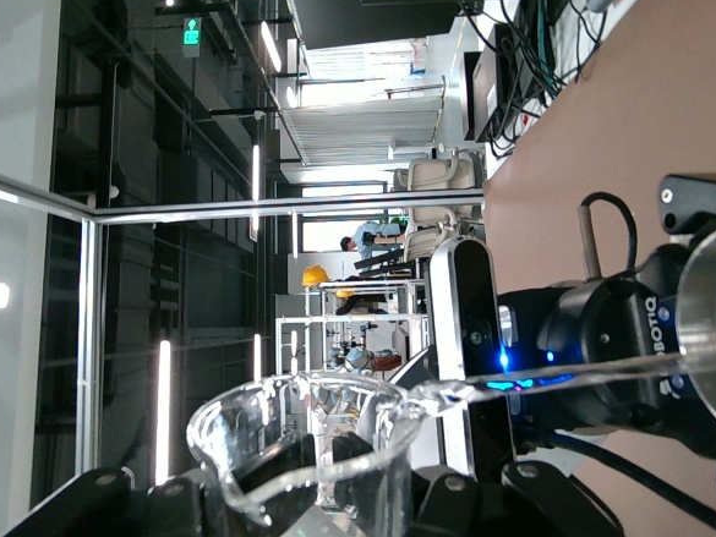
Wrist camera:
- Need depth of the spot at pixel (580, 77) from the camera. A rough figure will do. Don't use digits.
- sixty-nine centimetres
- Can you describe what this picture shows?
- It is a sideways view of an indoor workspace, with a clear glass container held near the camera, black robotic equipment with blue lights, and chairs, shelves and a person in the background.
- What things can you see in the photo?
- There is a clear glass container, black robotic equipment, cables, chairs, a metal frame, shelves, a yellow hard hat, ceiling lights, a green exit sign and a person in blue.
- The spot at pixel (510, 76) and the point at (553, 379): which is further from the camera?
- the spot at pixel (510, 76)
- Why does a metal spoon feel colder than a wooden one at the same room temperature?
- Metal conducts heat away from your hand faster than wood does.
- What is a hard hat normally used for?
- It protects a person's head from falling objects and knocks.
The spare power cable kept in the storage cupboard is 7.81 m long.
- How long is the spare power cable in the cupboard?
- 7.81 m
